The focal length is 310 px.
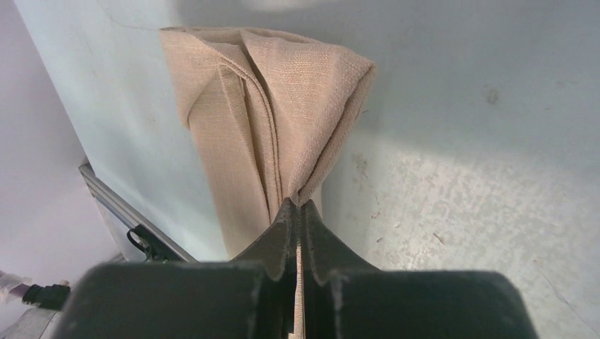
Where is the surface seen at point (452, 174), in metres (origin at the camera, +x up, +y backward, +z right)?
(-0.002, -0.136, 0.067)

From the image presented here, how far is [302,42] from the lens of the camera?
14.3 centimetres

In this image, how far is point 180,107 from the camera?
0.21 meters

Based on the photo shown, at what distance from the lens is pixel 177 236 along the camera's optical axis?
42.7cm

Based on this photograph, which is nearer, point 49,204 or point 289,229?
point 289,229

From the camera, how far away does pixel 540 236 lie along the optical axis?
12.5 centimetres

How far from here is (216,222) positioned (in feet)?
1.05

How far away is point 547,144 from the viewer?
4.27 inches

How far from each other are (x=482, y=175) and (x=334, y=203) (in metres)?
0.09

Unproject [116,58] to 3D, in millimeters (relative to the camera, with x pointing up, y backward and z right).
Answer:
(105, -287, -177)

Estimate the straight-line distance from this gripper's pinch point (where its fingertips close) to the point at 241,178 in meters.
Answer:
0.09

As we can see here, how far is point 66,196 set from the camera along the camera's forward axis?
605 mm

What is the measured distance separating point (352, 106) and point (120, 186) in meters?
0.48

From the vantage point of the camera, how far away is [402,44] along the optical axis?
0.404 ft

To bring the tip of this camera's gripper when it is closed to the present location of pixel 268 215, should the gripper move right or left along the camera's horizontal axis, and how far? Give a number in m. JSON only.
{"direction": "left", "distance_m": 0.024}

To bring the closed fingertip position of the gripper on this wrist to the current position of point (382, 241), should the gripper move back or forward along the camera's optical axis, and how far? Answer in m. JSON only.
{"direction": "forward", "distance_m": 0.034}

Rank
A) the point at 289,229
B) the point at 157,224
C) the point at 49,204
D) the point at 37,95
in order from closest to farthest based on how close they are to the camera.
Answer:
the point at 289,229
the point at 157,224
the point at 37,95
the point at 49,204

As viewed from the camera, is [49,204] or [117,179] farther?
[49,204]

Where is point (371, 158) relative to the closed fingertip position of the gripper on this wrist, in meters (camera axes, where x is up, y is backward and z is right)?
(0.023, -0.010, 0.037)

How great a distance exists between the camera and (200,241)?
37.6 cm

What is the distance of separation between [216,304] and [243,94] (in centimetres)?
16.0

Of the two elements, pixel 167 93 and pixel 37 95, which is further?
pixel 37 95

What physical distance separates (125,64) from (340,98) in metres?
0.25

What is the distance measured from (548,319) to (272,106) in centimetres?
16.9

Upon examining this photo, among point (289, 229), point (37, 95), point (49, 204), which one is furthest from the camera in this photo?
point (49, 204)

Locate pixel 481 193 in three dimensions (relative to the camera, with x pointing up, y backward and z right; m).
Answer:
(-0.011, -0.132, 0.078)

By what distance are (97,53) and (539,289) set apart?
0.40 m
